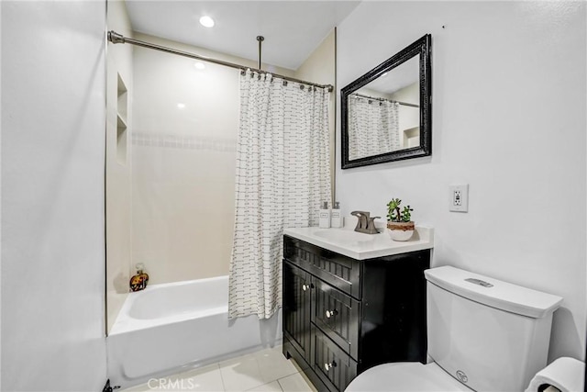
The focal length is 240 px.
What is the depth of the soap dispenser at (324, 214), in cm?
181.7
